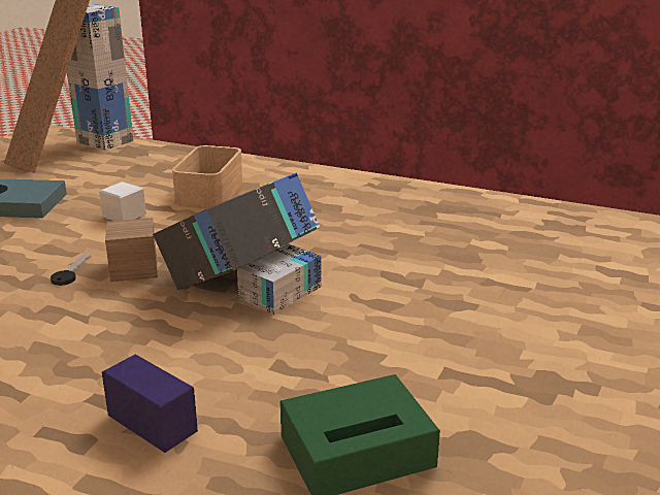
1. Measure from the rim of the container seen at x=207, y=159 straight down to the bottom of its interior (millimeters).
32
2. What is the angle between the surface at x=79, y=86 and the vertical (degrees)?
0
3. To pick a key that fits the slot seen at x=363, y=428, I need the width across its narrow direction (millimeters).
9
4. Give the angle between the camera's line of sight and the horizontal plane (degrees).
26
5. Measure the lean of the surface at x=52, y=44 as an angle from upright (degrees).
31
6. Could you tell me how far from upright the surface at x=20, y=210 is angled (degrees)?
0
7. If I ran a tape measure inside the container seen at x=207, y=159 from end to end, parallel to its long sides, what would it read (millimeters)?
74
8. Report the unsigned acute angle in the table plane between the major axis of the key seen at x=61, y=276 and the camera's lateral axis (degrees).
87
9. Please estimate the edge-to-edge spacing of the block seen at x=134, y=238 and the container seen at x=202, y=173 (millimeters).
105
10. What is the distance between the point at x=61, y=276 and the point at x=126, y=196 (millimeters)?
115
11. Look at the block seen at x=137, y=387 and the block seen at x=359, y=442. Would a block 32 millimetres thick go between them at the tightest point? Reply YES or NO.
YES
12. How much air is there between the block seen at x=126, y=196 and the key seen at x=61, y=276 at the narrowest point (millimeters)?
62
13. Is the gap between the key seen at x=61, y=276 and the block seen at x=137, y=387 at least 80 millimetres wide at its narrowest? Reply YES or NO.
YES
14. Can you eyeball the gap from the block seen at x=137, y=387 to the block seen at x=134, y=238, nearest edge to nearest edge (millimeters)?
155
